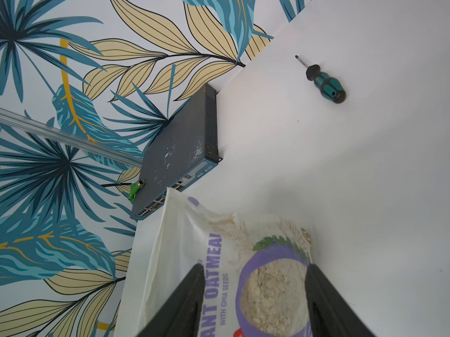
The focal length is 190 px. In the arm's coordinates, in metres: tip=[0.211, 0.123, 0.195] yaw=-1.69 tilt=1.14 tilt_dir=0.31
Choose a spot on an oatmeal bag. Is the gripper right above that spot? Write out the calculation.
Oatmeal bag: pixel (251, 252)
Spot straight below the gripper: (365, 278)
Gap right in the image ≈ -0.060 m
Gap up in the image ≈ 0.019 m
Image right, in the arm's axes = (cos(yaw), sin(yaw)) = (cos(-1.69), sin(-1.69)) = (-0.119, -0.993)
Image up, in the arm's axes = (-sin(yaw), cos(yaw)) = (0.993, -0.119)
Move = gap right × image right + gap up × image up = -0.060 × (-0.119, -0.993) + 0.019 × (0.993, -0.119) = (0.026, 0.057) m
New position = tip + move = (0.211, 0.123) + (0.026, 0.057) = (0.237, 0.180) m
Length of the move = √(0.026² + 0.057²) = 0.063 m
Lined up (within 0.02 m)? 0.063 ≥ 0.02, so no
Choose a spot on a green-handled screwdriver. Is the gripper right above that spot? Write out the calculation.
Green-handled screwdriver: pixel (328, 84)
Spot straight below the gripper: (365, 278)
Gap right in the image ≈ 0.020 m (as if seen from straight overhead; perspective puts the point's pixel left of the landing spot)
Gap up in the image ≈ 0.251 m
Image right, in the arm's axes = (cos(yaw), sin(yaw)) = (cos(-1.69), sin(-1.69)) = (-0.119, -0.993)
Image up, in the arm's axes = (-sin(yaw), cos(yaw)) = (0.993, -0.119)
Move = gap right × image right + gap up × image up = 0.020 × (-0.119, -0.993) + 0.251 × (0.993, -0.119) = (0.247, -0.050) m
New position = tip + move = (0.211, 0.123) + (0.247, -0.050) = (0.458, 0.073) m
Length of the move = √(0.247² + (-0.050)²) = 0.252 m
Lined up (within 0.02 m)? 0.252 ≥ 0.02, so no
